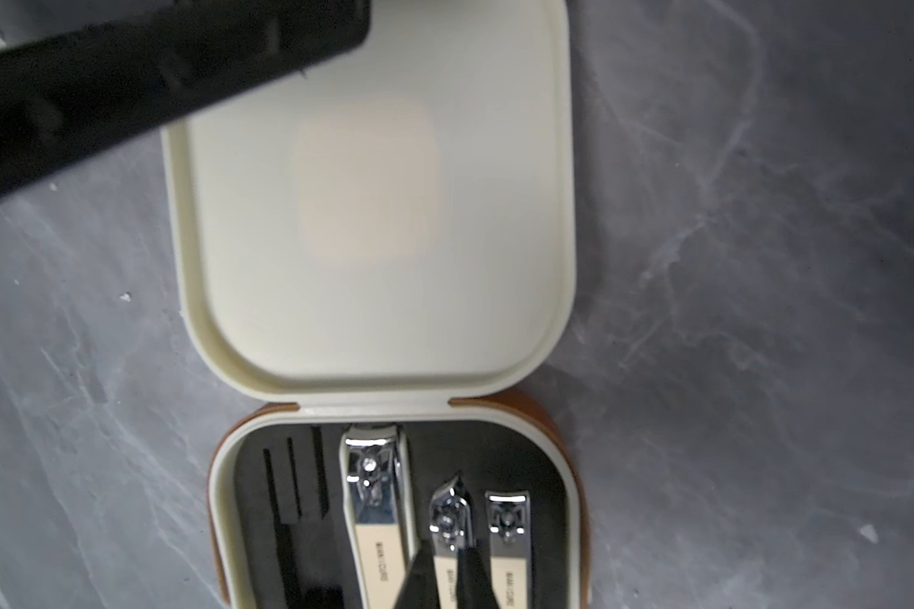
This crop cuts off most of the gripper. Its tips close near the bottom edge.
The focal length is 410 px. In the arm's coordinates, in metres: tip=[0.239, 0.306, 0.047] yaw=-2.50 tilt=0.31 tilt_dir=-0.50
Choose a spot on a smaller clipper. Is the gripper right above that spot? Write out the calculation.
Smaller clipper: at (508, 553)
Spot straight below the gripper: (437, 519)
Error right in the picture ~ 0.020 m
Error up in the picture ~ -0.008 m
Picture right, in the arm's axes = (cos(yaw), sin(yaw)) = (cos(-2.50), sin(-2.50)) = (-0.801, -0.598)
Picture up, in the arm's axes = (-sin(yaw), cos(yaw)) = (0.598, -0.801)
Move = error right * picture right + error up * picture up = 0.020 * (-0.801, -0.598) + (-0.008) * (0.598, -0.801) = (-0.021, -0.006) m
Goal = tip + move = (0.239, 0.306) + (-0.021, -0.006) = (0.218, 0.300) m
Distance to move = sqrt((-0.021)**2 + (-0.006)**2) = 0.022 m
Lined up (within 0.02 m)? 0.022 >= 0.02, so no
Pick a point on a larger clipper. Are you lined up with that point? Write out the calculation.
Larger clipper: at (376, 526)
Spot straight below the gripper: (437, 519)
Error right in the picture ~ -0.018 m
Error up in the picture ~ -0.004 m
Picture right, in the arm's axes = (cos(yaw), sin(yaw)) = (cos(-2.50), sin(-2.50)) = (-0.801, -0.598)
Picture up, in the arm's axes = (-sin(yaw), cos(yaw)) = (0.598, -0.801)
Move = error right * picture right + error up * picture up = -0.018 * (-0.801, -0.598) + (-0.004) * (0.598, -0.801) = (0.012, 0.014) m
Goal = tip + move = (0.239, 0.306) + (0.012, 0.014) = (0.251, 0.320) m
Distance to move = sqrt(0.012**2 + 0.014**2) = 0.018 m
Lined up (within 0.02 m)? 0.018 < 0.02, so yes
